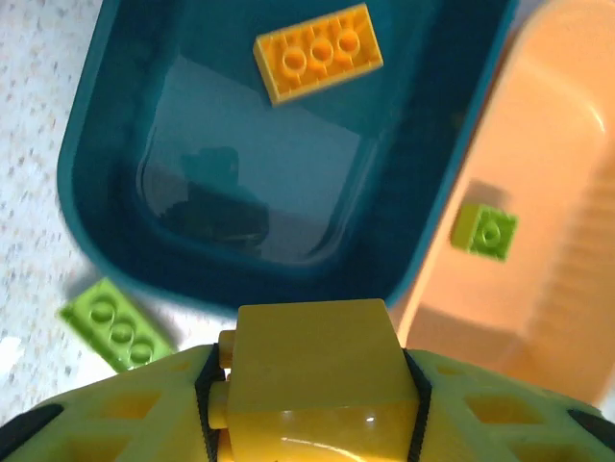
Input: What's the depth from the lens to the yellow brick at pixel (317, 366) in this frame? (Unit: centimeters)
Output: 7.9 cm
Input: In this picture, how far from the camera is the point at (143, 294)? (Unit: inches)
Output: 6.1 in
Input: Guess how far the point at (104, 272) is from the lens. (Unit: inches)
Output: 5.9 in
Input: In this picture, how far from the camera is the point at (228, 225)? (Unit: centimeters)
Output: 22.2 cm
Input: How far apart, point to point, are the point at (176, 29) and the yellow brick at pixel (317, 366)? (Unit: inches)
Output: 7.6 in
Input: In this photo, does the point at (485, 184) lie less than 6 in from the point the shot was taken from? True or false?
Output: false
